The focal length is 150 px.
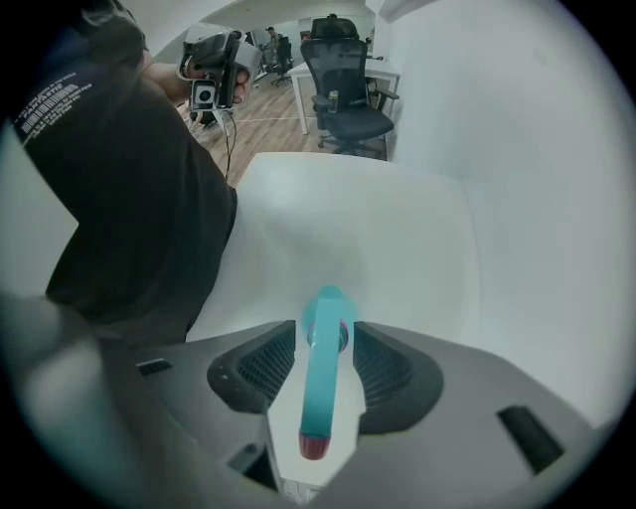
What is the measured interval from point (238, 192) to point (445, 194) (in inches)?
20.09

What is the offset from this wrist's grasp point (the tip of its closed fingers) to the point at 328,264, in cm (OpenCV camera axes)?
(1.8, -2.5, 15.8)

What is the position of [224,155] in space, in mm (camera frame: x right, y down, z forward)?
(-1216, -1163, 1484)

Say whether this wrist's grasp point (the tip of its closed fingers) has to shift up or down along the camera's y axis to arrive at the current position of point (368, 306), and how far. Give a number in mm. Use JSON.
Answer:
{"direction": "down", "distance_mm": 40}

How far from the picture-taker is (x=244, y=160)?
1.468m

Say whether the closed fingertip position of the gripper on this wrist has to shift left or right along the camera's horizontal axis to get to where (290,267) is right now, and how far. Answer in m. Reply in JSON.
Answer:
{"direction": "left", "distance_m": 0.051}

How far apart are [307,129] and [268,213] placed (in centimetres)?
174.1

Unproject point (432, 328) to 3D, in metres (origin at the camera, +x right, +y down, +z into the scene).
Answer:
(0.187, 0.134, 0.203)

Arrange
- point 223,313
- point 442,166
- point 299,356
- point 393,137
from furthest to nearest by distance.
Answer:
point 393,137 > point 442,166 > point 223,313 > point 299,356

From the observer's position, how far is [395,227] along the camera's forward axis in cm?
27.5

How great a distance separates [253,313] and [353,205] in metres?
0.285

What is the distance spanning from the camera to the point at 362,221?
28.5cm

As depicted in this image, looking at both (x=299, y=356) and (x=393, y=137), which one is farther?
(x=393, y=137)

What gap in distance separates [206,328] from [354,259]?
1.051ft

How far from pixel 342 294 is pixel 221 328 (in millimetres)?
240

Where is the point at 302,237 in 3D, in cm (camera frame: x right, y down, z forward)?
(-3.8, -2.4, 28.6)

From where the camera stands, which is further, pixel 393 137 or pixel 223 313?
pixel 393 137

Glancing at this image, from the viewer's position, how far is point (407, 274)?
241mm

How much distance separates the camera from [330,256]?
0.882 feet

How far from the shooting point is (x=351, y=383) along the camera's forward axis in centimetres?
19.0

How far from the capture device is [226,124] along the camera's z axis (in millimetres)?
1780

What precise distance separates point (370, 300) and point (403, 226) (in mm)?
160

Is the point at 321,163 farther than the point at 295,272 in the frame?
Yes

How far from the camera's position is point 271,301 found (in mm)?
252

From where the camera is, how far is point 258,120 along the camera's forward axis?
1.785 m

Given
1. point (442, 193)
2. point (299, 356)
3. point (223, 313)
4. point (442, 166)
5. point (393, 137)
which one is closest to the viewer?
point (299, 356)

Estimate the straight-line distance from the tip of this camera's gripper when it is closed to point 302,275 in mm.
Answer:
158
